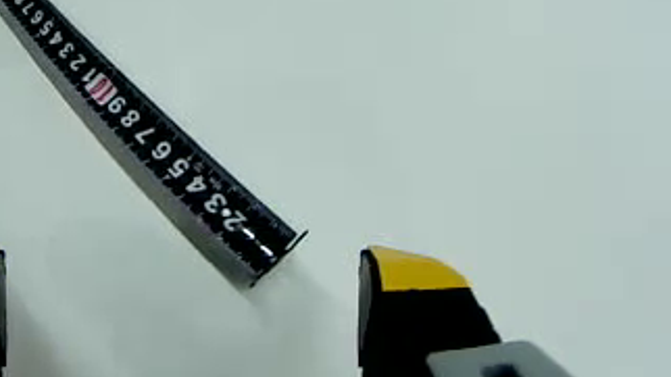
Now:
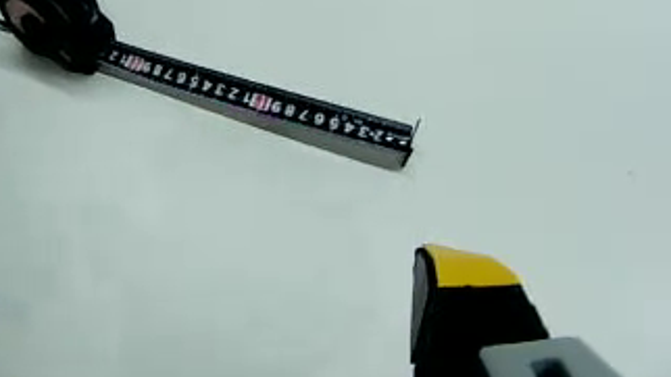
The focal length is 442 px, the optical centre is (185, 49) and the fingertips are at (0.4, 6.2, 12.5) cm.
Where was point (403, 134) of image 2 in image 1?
[274, 237]
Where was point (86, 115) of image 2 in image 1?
out of view
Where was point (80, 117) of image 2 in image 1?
out of view
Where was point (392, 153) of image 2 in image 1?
[240, 259]
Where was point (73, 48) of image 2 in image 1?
out of view
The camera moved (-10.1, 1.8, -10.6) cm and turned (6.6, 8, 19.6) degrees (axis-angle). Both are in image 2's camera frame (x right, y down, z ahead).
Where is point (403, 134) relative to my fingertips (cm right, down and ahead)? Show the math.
Same point in image 1: (274, 237)
Lens distortion: noticeable, but triangulation still works here
Without the rotation = (274, 237) rotated by (-6.6, -8, -19.6) degrees = (283, 261)
Disparity in y = 261 - 134 = 127 px
Pixels from centre = 261 - 49 = 212 px
Depth = (focal length · move down - pixels from centre · move ahead) / disparity = (442 · 1.8 - 212 · (-10.6)) / 127 = (795.6 - (-2247.2)) / 127 = 3042.8 / 127 = 24.0 cm
Right of the camera ≈ 13.1 cm
Down from the camera ≈ 5.1 cm
Offset = (right, down, depth) - fingertips = (13.1, 5.1, 24.0) - (0.4, 6.2, 12.5) = (12.7, -1.1, 11.5) cm
Would closing now pinch that exact spot? no
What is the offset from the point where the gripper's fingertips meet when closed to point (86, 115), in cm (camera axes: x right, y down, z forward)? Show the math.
Same point in image 1: out of view, so can't triangulate
Estimated depth ≈ 31.3 cm
Right of the camera ≈ -7.2 cm
Down from the camera ≈ 4.8 cm
Offset = (right, down, depth) - fingertips = (-7.2, 4.8, 31.3) - (0.4, 6.2, 12.5) = (-7.6, -1.4, 18.8) cm
Would closing now pinch that exact spot? no
